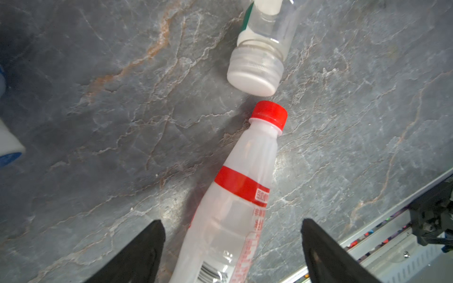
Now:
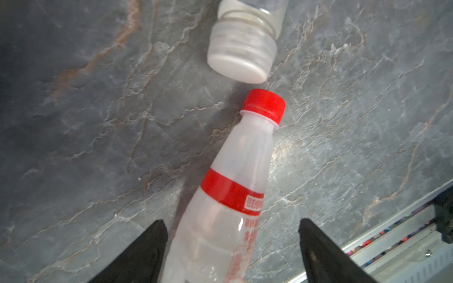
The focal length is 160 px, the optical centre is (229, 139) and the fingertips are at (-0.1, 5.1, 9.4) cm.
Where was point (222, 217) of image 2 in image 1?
[236, 206]
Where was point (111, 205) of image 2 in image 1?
[129, 199]
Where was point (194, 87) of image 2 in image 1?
[210, 97]
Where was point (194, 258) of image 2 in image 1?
[211, 243]
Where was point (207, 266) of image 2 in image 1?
[223, 249]
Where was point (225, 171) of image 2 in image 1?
[238, 167]
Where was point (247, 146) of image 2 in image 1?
[256, 147]
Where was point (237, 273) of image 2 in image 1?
[248, 257]
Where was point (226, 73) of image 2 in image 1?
[241, 86]
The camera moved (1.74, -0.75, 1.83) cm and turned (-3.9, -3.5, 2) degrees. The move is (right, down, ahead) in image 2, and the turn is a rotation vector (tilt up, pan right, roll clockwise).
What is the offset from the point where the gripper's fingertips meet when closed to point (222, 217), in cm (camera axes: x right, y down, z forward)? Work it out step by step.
Same point in image 1: (236, 206)
Lens distortion: small
Corrected for the turn = (236, 206) rotated by (3.9, 3.5, -2) degrees = (248, 193)
Parallax in x = 248 − 222 = 26 px
Pixels from centre = 248 − 229 = 19 px
Depth = (focal length × move right − pixels from centre × move ahead) / parallax = (160 × 1.74 − 19 × 1.83) / 26 = (278.4 − 34.77) / 26 = 243.63 / 26 = 9.4 cm
Right of the camera ≈ -0.4 cm
Down from the camera ≈ 4.3 cm
From the fingertips = (right, down, depth) − fingertips = (-0.4, 4.3, 9.4) − (-0.1, 5.1, 9.4) = (-0.3, -0.8, 0.0) cm
If I closed now, would that point be between the fingertips? yes
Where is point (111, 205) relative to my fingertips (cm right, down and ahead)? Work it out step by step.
Same point in image 1: (129, 199)
Lens distortion: small
Corrected for the turn = (129, 199) rotated by (3.9, 3.5, -2) degrees = (146, 188)
Parallax in x = 146 − 111 = 35 px
Pixels from centre = 146 − 229 = -83 px
Depth = (focal length × move right − pixels from centre × move ahead) / parallax = (160 × 1.74 − (-83) × 1.83) / 35 = (278.4 − (-151.89)) / 35 = 430.29 / 35 = 12.3 cm
Right of the camera ≈ -9.1 cm
Down from the camera ≈ 4.8 cm
From the fingertips = (right, down, depth) − fingertips = (-9.1, 4.8, 12.3) − (-0.1, 5.1, 9.4) = (-9.0, -0.3, 2.9) cm
If I closed now, would that point be between the fingertips? no
